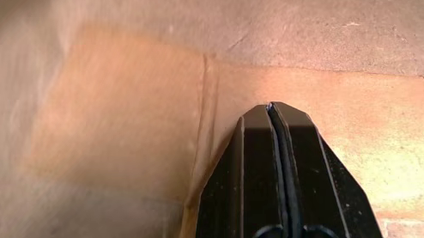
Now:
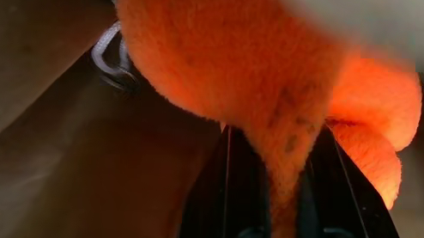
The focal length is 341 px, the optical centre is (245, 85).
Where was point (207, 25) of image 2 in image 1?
out of view
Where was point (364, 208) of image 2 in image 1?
on the gripper
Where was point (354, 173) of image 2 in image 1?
on the gripper
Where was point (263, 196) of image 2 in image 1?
on the gripper
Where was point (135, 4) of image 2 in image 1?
out of view
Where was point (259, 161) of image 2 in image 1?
moved
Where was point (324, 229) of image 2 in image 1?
on the gripper
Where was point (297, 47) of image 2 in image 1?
out of view
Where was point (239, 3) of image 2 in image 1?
out of view
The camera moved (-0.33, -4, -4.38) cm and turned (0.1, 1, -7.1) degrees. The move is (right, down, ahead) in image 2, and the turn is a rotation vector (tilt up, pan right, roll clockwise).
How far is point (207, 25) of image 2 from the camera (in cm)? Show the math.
Same point in image 1: out of view, so can't triangulate
Depth by eye: about 7.3 cm
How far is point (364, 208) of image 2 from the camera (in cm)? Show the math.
Same point in image 1: it moves with the camera, so can't triangulate
Depth by eye: about 6.3 cm
